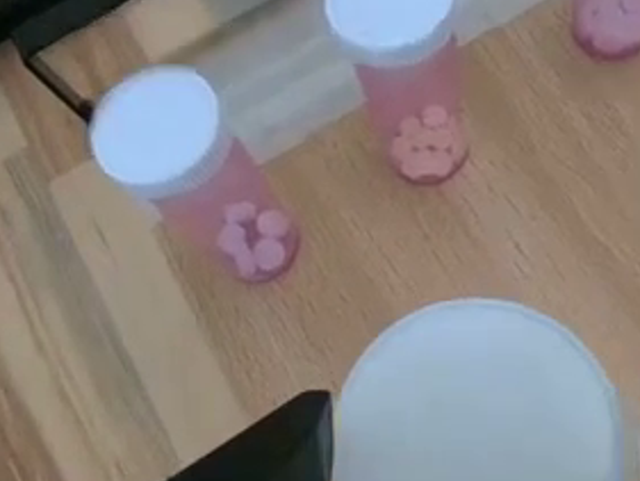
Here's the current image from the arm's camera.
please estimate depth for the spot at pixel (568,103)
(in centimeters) 19.3 cm
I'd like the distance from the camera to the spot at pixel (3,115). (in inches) 17.5 in
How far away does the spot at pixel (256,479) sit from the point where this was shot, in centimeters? 7.4 cm
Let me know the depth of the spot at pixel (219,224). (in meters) 0.165 m
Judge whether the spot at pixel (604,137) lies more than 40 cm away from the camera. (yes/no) No
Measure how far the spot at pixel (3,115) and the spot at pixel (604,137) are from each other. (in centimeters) 36.0 cm
